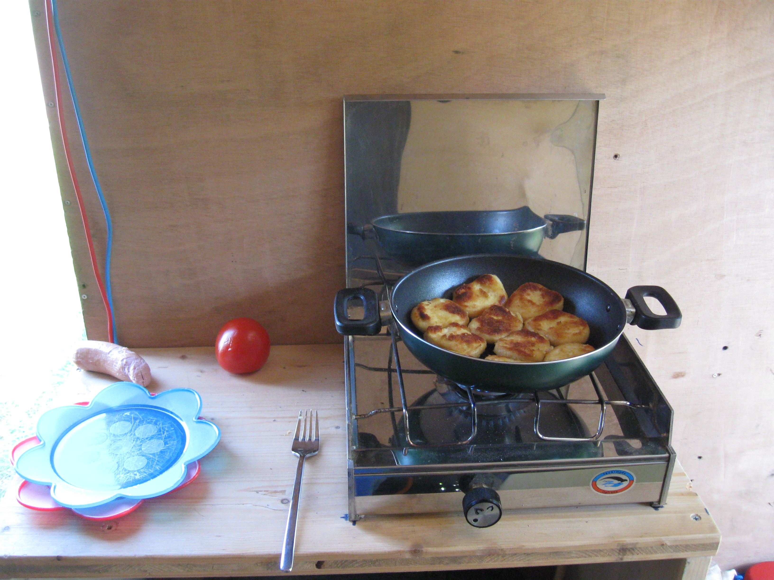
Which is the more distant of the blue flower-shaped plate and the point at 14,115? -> The point at 14,115
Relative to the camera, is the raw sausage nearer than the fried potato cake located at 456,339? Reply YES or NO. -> NO
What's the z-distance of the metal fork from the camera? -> 30.3 inches
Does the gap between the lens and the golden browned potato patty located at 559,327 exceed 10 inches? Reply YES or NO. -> YES
